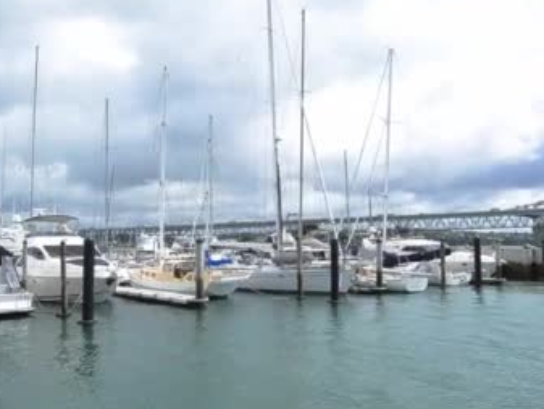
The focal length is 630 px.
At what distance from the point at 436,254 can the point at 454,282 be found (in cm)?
1026

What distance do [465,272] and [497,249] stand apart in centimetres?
371

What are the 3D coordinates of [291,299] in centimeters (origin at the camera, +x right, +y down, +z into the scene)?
(130, 633, 4147)

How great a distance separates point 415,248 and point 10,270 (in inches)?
1652

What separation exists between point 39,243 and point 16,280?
570cm

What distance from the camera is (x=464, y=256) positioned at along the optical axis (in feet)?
208

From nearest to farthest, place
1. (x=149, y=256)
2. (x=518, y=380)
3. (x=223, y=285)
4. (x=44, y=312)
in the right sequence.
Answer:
(x=518, y=380) < (x=44, y=312) < (x=223, y=285) < (x=149, y=256)

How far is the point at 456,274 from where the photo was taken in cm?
5458

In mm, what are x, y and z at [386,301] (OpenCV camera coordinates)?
(7416, 6265, 40240)

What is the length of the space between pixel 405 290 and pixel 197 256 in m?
17.7

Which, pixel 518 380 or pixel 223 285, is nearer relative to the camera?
pixel 518 380

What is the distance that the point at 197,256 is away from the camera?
35.0 meters

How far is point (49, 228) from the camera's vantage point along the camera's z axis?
4438cm

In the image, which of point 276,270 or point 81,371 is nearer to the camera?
point 81,371

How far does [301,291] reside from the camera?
136 ft

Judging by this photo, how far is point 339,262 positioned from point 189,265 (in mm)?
10591

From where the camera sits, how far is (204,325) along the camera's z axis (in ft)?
97.2

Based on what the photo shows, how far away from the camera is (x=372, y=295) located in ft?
146

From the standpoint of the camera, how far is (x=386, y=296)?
43.4m

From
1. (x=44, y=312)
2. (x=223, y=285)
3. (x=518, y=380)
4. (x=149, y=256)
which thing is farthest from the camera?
(x=149, y=256)

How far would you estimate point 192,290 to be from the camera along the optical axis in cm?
3733

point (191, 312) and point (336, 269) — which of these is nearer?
point (191, 312)

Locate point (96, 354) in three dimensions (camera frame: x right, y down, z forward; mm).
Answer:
(-6258, 5359, 22438)
